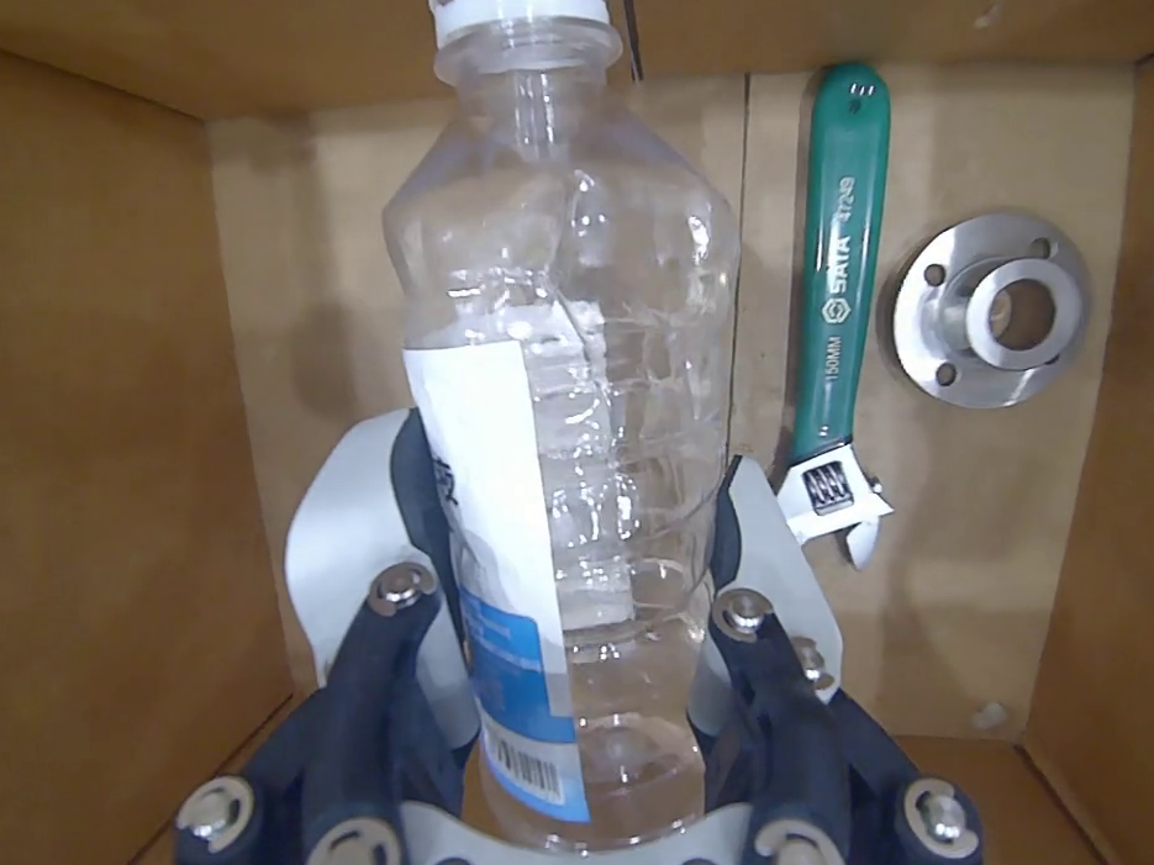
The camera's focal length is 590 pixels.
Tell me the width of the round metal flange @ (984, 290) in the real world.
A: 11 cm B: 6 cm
B

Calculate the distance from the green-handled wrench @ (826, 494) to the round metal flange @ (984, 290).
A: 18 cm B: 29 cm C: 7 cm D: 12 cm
C

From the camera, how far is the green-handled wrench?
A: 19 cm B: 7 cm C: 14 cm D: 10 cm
A

